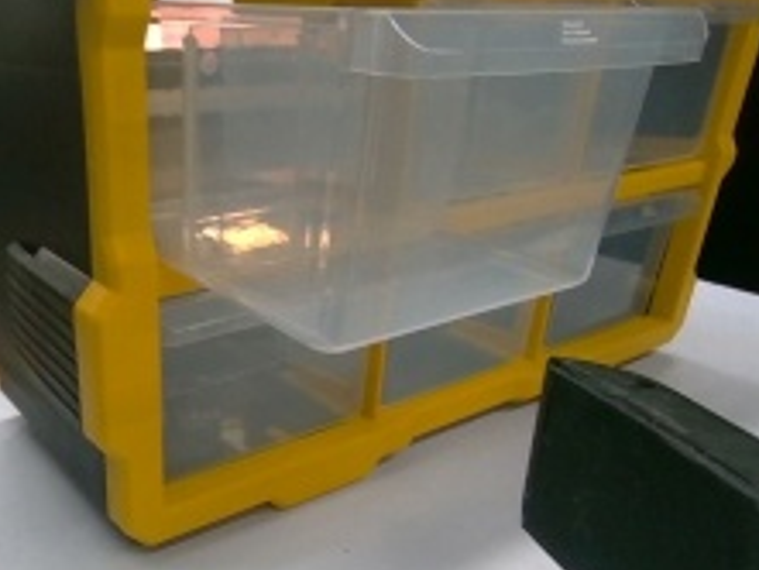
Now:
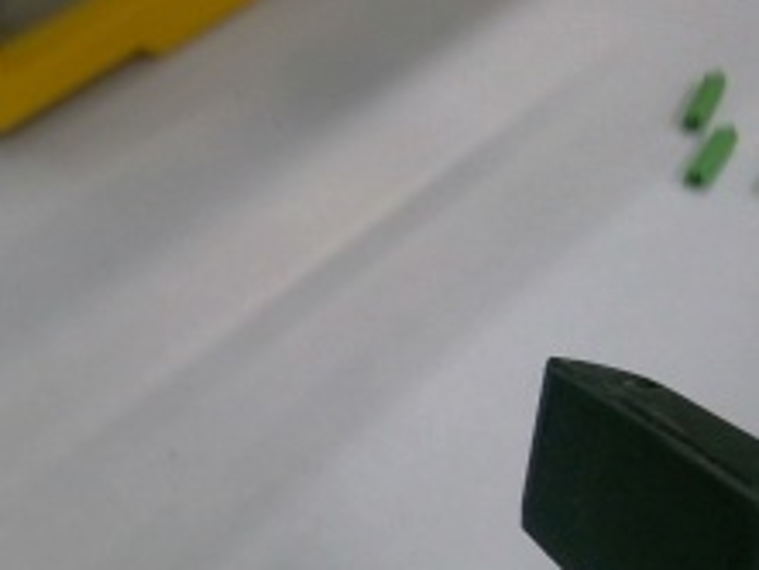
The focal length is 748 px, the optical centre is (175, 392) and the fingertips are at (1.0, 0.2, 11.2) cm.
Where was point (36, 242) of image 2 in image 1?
out of view
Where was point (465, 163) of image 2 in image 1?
out of view
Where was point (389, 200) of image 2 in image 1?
out of view
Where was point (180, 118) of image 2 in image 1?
[295, 561]
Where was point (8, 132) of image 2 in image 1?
[156, 547]
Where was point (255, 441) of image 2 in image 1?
out of view
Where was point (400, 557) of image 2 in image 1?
out of view
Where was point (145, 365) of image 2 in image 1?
out of view
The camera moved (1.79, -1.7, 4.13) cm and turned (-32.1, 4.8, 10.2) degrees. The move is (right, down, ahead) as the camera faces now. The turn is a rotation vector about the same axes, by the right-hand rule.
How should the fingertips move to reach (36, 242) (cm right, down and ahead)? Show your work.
Match in image 1: out of view, so can't triangulate
Depth by eye ≈ 22.0 cm
Right of the camera = (x − centre x) × depth ÷ focal length = (36 − 175) × 22.0 ÷ 748 = -4.1 cm
Down from the camera = (y − centre y) × depth ÷ focal length = (242 − 392) × 22.0 ÷ 748 = -4.4 cm
Offset = (right, down, depth) − fingertips = (-4.1, -4.4, 22.0) − (1.0, 0.2, 11.2) = (-5.1, -4.6, 10.8) cm
If I closed now, would that point be between the fingertips? no
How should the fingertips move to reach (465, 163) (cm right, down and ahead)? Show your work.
Match in image 1: out of view, so can't triangulate
Depth by eye ≈ 22.5 cm
Right of the camera = (x − centre x) × depth ÷ focal length = (465 − 175) × 22.5 ÷ 748 = 8.7 cm
Down from the camera = (y − centre y) × depth ÷ focal length = (163 − 392) × 22.5 ÷ 748 = -6.9 cm
Offset = (right, down, depth) − fingertips = (8.7, -6.9, 22.5) − (1.0, 0.2, 11.2) = (7.7, -7.1, 11.3) cm
If I closed now, would that point be between the fingertips? no
